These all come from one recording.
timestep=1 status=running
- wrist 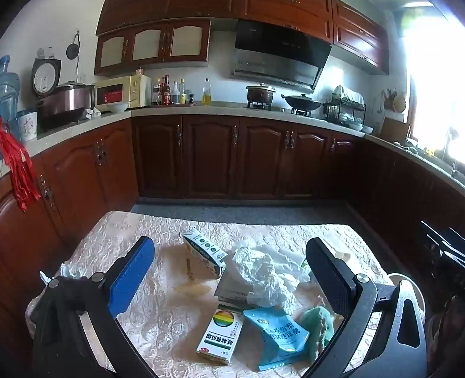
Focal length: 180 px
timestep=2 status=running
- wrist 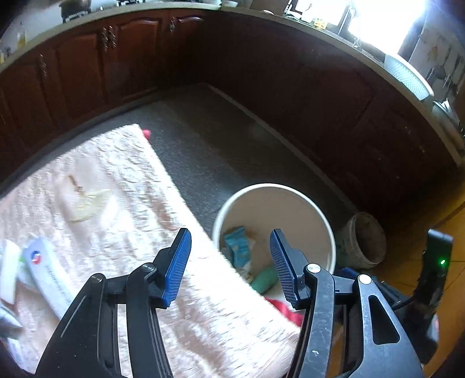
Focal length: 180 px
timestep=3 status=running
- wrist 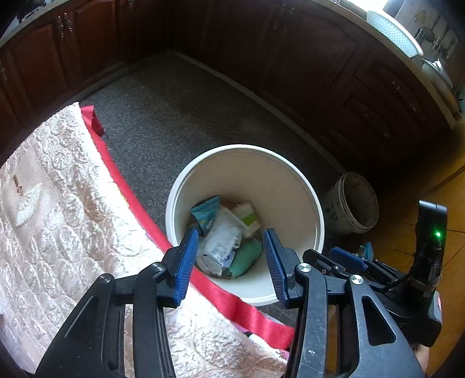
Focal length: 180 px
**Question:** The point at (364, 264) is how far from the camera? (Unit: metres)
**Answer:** 0.16

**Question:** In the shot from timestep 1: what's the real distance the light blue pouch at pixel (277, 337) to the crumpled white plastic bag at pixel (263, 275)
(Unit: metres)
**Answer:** 0.11

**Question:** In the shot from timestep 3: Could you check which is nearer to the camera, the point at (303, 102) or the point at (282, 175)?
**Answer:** point at (282, 175)

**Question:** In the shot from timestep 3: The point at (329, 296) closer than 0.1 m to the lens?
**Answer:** Yep

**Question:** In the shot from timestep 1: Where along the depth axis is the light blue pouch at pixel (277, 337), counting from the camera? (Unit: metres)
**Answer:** 0.20

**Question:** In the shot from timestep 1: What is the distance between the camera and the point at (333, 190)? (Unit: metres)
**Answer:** 1.58

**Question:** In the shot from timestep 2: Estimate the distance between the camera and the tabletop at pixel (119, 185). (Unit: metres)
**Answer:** 0.22

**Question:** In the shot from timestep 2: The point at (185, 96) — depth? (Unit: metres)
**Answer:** 1.32

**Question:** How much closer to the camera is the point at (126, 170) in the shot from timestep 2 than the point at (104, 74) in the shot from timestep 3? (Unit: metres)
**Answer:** 0.57

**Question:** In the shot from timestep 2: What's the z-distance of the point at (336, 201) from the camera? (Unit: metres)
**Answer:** 1.00

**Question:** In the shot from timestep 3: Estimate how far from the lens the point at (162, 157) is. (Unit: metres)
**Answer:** 0.77

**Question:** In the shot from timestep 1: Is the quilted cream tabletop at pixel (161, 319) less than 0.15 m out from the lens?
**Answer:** Nope

